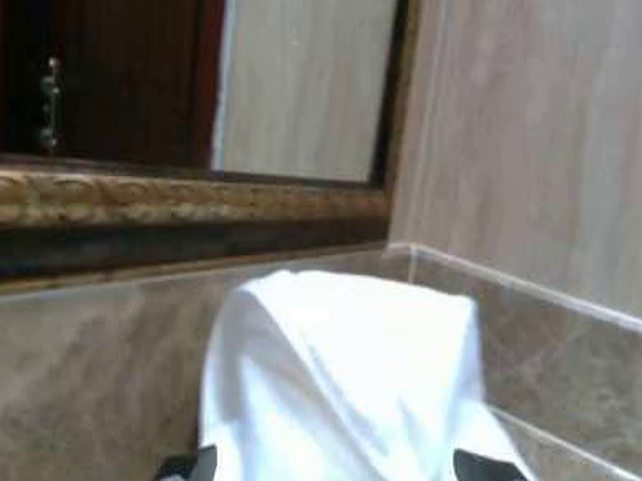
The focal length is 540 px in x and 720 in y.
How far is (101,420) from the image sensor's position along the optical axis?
276mm

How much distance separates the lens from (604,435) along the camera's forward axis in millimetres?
518

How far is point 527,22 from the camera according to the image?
583 millimetres

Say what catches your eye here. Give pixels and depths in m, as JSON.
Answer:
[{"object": "towel", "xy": [346, 389], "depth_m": 0.286}]

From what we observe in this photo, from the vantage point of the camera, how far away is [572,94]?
55.9 cm

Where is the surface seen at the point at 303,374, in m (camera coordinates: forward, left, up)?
(0.293, 0.010, -0.055)

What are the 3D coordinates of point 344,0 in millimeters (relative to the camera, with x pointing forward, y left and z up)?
(697, -30, 226)

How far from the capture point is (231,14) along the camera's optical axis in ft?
2.569

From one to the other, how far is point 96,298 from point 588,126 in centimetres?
48.5

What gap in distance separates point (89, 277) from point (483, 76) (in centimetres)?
46.9

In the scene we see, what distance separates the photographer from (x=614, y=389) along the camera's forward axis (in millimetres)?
516

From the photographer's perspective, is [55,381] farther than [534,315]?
No

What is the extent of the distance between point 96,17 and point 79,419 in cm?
39.0

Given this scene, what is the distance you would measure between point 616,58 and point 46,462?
55.2 cm

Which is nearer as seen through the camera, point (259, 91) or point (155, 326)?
point (155, 326)

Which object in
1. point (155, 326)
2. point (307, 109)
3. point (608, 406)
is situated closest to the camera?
point (155, 326)

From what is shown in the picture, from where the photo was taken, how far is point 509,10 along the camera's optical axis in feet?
1.946

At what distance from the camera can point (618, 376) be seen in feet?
1.692
